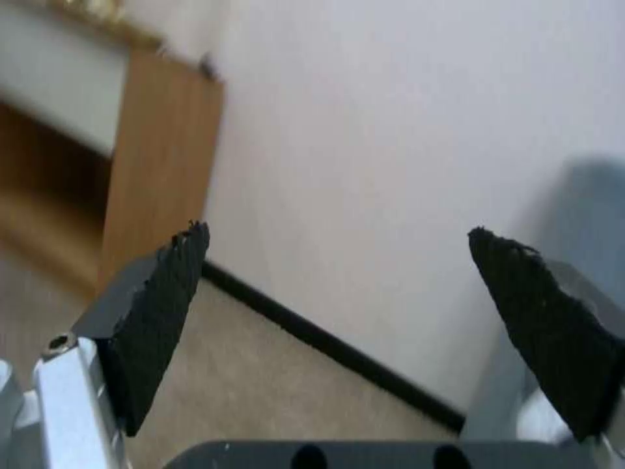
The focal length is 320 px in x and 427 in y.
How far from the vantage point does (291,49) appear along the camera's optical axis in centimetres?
82.5

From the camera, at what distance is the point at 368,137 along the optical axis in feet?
2.622

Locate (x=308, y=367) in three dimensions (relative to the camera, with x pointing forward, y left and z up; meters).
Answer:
(0.811, 0.012, -0.255)

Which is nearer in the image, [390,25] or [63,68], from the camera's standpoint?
[63,68]

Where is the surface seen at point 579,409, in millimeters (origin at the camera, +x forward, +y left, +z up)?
(80, -68, -33)

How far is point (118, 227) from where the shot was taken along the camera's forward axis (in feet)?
2.142

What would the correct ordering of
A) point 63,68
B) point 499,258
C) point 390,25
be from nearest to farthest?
1. point 499,258
2. point 63,68
3. point 390,25

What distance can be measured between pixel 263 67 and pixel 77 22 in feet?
1.335

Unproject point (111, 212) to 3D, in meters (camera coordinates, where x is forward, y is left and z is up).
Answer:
(0.626, 0.400, 0.034)

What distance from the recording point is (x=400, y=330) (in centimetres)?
83.1

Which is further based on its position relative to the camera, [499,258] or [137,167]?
[137,167]

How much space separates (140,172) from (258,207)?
0.315 m

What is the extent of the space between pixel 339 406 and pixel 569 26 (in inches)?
31.05

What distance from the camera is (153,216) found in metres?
0.740

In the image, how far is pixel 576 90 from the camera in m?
0.668

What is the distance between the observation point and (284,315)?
0.903 metres

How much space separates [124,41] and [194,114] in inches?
8.85

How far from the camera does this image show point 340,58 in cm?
79.5

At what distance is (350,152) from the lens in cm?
81.5

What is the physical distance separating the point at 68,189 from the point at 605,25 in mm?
1340

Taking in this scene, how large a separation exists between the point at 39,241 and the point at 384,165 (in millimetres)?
801

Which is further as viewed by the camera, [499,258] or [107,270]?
[107,270]

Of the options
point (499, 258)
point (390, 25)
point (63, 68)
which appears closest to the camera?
point (499, 258)
